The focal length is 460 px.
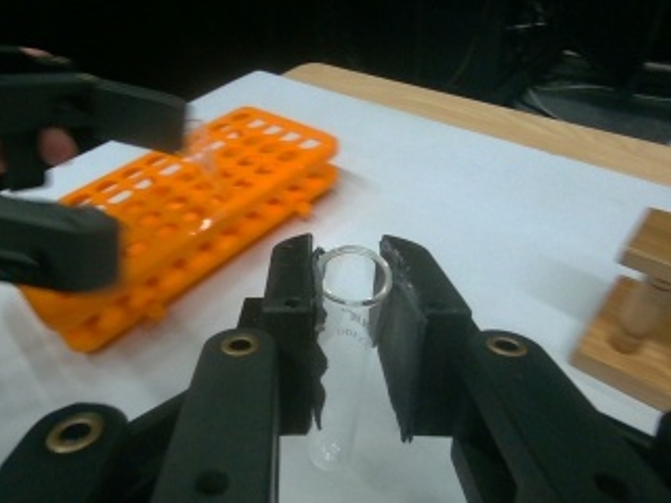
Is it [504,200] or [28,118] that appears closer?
[28,118]

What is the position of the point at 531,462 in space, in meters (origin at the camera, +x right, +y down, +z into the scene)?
(0.021, 0.023, 0.051)

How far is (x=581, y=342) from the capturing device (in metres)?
0.245

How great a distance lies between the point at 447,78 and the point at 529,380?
162.3 centimetres

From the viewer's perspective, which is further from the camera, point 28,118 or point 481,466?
point 28,118

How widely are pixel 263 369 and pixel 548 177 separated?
0.371 metres

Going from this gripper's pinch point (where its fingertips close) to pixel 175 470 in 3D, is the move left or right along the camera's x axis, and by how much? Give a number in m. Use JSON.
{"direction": "left", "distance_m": 0.017}

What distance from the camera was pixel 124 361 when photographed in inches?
10.78

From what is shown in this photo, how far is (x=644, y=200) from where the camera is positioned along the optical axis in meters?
0.347

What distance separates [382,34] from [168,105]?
1.491 meters

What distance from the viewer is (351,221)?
0.358m

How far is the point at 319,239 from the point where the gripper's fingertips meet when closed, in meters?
0.232

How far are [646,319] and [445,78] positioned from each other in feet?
4.814

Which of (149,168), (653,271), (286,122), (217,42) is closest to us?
(653,271)

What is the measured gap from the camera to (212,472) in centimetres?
4.7

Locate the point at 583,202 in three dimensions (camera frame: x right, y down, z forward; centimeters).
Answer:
(18.4, -3.7, 35.2)

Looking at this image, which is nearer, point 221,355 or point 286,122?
point 221,355

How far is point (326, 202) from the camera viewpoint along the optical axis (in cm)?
37.9

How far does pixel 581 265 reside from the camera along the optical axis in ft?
1.001

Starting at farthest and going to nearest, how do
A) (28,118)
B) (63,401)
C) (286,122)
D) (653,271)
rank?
1. (286,122)
2. (63,401)
3. (653,271)
4. (28,118)

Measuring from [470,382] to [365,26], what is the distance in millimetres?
1633

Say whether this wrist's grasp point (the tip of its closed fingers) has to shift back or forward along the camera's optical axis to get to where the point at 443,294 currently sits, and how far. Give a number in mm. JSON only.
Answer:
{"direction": "back", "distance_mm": 33}

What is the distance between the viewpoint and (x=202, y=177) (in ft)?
1.099

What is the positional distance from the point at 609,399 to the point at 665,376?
0.087 ft

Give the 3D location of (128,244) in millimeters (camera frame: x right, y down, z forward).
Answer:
(-134, -5, 285)

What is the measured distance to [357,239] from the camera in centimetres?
34.0

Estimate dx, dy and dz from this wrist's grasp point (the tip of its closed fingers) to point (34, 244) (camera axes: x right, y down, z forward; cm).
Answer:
(-8.1, -1.0, 0.3)
